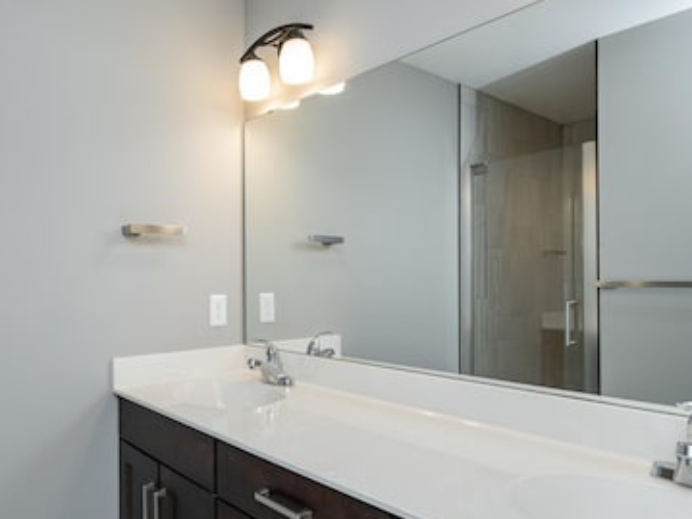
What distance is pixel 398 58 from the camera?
165 cm

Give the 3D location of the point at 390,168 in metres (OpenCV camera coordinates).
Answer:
(0.13, -0.30, 1.74)

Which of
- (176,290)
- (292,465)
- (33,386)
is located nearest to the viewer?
(292,465)

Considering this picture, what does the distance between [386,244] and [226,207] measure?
0.70 meters

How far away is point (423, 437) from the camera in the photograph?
1.31 meters

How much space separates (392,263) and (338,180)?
39 centimetres

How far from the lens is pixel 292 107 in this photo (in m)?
1.98

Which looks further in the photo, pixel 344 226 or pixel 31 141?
pixel 344 226

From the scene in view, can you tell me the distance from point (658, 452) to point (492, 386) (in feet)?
1.16

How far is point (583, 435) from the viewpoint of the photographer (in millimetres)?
1265

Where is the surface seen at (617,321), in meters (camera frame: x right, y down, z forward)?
(0.58, 0.14, 1.27)

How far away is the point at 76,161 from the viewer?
157cm

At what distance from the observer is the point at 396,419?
146 centimetres

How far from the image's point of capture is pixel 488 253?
1.50 meters

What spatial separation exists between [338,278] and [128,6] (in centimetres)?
125

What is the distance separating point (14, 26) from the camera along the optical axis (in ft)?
4.73

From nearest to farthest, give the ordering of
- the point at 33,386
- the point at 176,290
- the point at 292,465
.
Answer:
the point at 292,465 → the point at 33,386 → the point at 176,290

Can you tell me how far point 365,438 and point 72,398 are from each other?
99 centimetres

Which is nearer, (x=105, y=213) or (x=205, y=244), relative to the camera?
(x=105, y=213)

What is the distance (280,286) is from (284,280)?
0.10 feet

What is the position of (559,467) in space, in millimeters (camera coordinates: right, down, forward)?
(416, 424, 1134)

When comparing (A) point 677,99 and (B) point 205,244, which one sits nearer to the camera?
(A) point 677,99

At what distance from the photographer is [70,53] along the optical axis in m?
1.57
